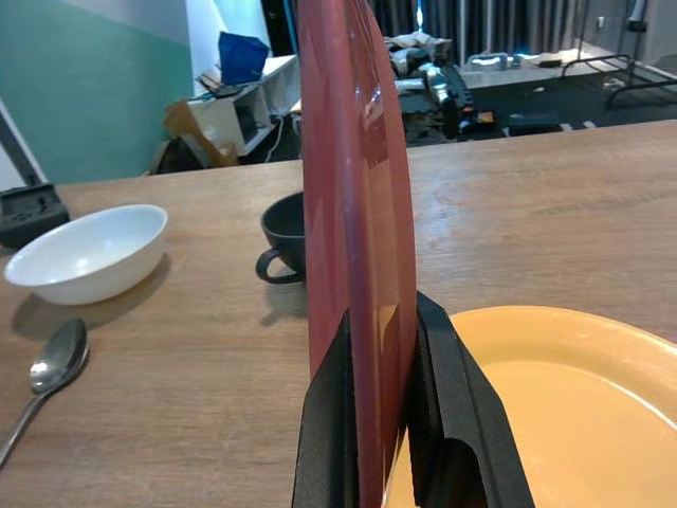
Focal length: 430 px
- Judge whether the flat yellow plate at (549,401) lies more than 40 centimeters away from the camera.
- No.
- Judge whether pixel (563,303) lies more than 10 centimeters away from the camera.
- Yes.
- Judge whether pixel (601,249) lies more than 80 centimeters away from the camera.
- No.
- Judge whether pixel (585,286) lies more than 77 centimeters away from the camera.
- No.
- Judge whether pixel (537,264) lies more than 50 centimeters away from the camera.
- No.
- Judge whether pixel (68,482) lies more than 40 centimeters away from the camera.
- No.
